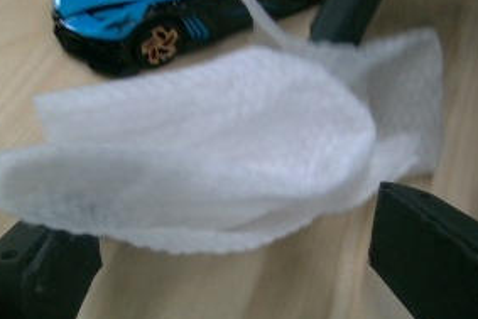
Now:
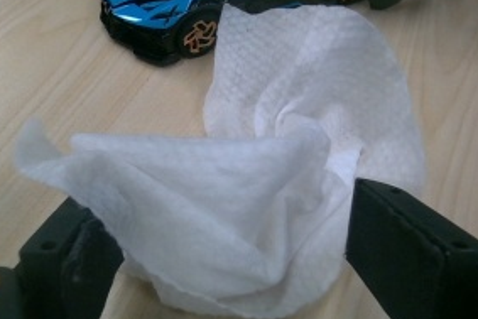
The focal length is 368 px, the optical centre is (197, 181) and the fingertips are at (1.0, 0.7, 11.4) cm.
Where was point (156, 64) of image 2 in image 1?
[113, 77]
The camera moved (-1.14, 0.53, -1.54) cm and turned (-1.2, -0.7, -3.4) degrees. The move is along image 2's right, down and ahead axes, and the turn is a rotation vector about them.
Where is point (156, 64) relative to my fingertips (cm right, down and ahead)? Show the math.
In image 1: (113, 77)
Lens distortion: small
Without the rotation = (113, 77) rotated by (1.2, 0.7, 3.4) degrees = (124, 64)
Parallax in x = 124 − 156 = -32 px
Pixels from centre = 124 − 197 = -73 px
Depth = (focal length × move right − pixels from centre × move ahead) / parallax = (368 × (-1.14) − (-73) × (-1.54)) / (-32) = (-419.52 − 112.42) / (-32) = -531.94 / (-32) = 16.6 cm
Right of the camera = (x − centre x) × depth / focal length = (156 − 197) × 16.6 / 368 = -1.8 cm
Down from the camera = (y − centre y) × depth / focal length = (64 − 181) × 16.6 / 368 = -5.3 cm
From the fingertips = (right, down, depth) − fingertips = (-1.8, -5.3, 16.6) − (1.0, 0.7, 11.4) = (-2.8, -6.0, 5.2) cm
Between the fingers? no
